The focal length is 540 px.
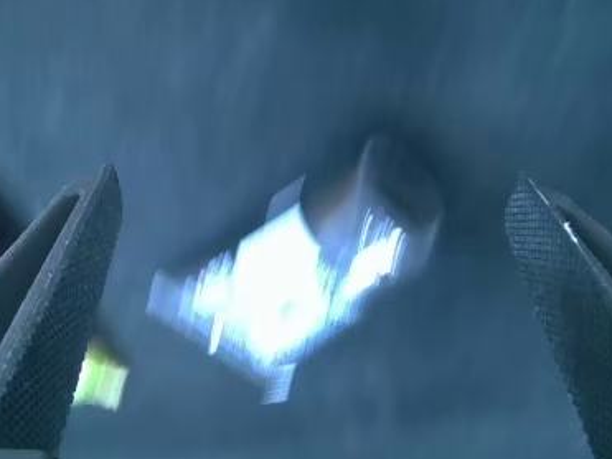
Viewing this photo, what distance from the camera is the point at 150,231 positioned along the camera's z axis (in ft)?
0.81

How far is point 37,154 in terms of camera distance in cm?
22.9

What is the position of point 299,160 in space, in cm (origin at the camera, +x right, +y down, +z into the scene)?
(-0.3, -2.8, 22.3)

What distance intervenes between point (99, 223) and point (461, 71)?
0.14m

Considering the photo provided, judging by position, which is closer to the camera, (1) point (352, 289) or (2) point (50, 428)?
(2) point (50, 428)

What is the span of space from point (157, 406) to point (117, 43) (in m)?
0.21

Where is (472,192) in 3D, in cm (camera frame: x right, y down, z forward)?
(6.8, -1.5, 22.4)

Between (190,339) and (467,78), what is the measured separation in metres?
0.18

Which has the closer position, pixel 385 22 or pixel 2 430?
pixel 2 430

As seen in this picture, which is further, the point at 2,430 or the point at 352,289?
the point at 352,289

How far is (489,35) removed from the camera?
0.626ft

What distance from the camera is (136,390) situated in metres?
0.30

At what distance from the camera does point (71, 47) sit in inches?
8.01

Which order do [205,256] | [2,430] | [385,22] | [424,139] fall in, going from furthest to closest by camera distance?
[205,256]
[424,139]
[385,22]
[2,430]

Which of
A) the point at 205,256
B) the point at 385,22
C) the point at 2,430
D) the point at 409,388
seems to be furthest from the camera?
the point at 409,388

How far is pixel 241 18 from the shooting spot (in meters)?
0.19

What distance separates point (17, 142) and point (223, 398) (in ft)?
0.57

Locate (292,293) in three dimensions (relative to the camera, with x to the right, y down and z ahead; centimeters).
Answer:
(-0.6, 2.6, 22.1)

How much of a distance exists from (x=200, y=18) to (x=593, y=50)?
0.14 m

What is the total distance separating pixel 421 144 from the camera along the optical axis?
21.4 centimetres

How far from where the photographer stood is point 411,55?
19.6 centimetres

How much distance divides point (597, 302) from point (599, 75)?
0.428 feet

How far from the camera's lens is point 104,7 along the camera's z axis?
7.67 inches
